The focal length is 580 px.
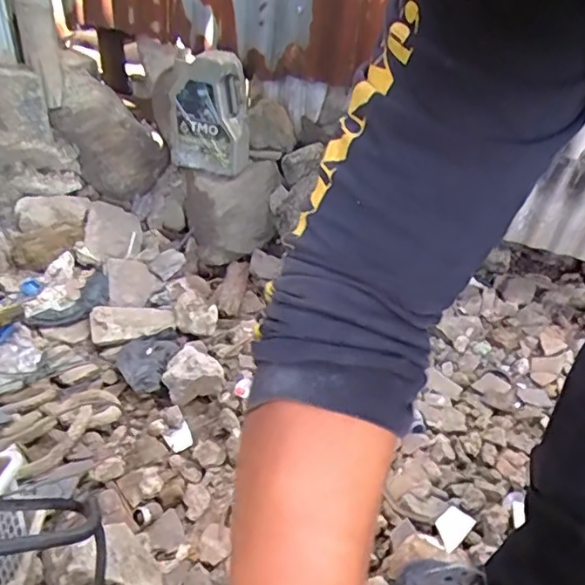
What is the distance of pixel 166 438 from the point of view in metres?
1.207

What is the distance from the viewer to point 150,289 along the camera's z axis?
154.4 centimetres

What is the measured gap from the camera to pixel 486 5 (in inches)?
8.23

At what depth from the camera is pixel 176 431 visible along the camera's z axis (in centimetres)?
122.4

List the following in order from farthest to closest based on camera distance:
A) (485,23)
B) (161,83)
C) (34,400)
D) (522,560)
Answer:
1. (161,83)
2. (34,400)
3. (522,560)
4. (485,23)

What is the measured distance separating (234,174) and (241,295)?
1.099 feet

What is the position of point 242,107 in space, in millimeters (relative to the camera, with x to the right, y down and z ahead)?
(-130, -483, 1510)

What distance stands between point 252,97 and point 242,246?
432mm

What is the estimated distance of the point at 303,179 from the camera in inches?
65.31

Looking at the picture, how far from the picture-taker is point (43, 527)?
842mm

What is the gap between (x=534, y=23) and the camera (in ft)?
0.687

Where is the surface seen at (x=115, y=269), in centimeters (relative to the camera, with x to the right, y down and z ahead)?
(-47.8, -6.1, 156.1)

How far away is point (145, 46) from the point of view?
1.600 m

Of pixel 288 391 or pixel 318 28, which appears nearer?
pixel 288 391

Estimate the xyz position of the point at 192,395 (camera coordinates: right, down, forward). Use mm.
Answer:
(-223, 228, 1283)

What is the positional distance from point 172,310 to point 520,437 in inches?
34.70

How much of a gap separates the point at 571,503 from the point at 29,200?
136.0 cm

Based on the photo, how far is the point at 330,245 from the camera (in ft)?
0.879

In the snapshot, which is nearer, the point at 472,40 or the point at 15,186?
the point at 472,40

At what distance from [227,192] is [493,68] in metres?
1.375

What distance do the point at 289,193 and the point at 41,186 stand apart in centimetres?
66.2

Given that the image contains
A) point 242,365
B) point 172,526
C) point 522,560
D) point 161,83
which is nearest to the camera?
point 522,560

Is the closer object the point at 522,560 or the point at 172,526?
the point at 522,560
